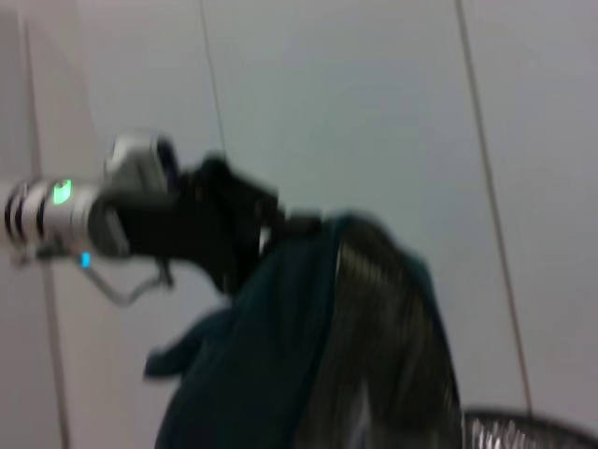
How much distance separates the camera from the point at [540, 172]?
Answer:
17.0 in
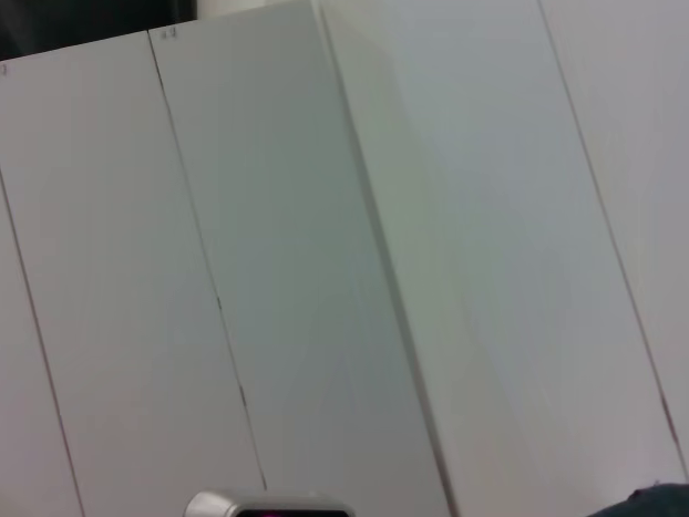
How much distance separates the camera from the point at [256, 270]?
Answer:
49.9 in
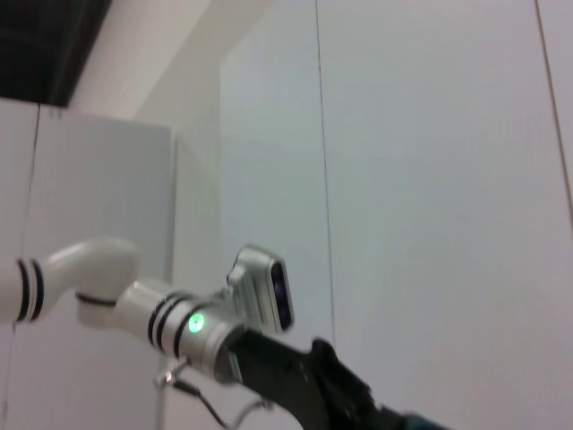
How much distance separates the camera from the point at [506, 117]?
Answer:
20.9 in
